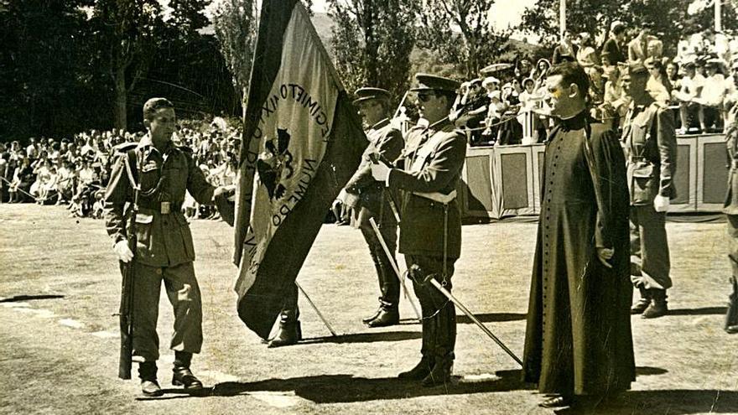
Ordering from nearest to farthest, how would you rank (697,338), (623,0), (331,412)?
(331,412) → (697,338) → (623,0)

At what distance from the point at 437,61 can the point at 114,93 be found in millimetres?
2486

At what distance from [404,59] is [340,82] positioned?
1512mm

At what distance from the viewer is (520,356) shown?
541 centimetres

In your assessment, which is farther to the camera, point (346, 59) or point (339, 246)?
point (339, 246)

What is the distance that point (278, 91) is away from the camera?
16.6 ft

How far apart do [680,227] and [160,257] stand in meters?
6.54

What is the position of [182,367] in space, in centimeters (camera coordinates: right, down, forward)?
(-108, 92, 487)

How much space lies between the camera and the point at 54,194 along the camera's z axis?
13070mm

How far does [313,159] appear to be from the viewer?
5.05m

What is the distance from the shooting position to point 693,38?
268 inches

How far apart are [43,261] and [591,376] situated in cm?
754

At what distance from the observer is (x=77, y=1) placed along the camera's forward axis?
608 cm

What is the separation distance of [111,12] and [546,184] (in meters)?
3.50

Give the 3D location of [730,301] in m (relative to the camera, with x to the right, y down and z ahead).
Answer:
(2.38, 0.62, 5.56)

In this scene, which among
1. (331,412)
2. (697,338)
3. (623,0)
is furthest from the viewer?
(623,0)

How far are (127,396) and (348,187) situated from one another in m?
2.18

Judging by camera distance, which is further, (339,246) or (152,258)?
(339,246)

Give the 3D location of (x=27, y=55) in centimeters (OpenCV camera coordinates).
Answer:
(-265, -118, 655)

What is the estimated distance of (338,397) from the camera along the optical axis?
466 centimetres

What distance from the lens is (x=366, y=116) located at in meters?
6.35

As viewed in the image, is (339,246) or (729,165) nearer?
(729,165)

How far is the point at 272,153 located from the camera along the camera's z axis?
16.6 feet
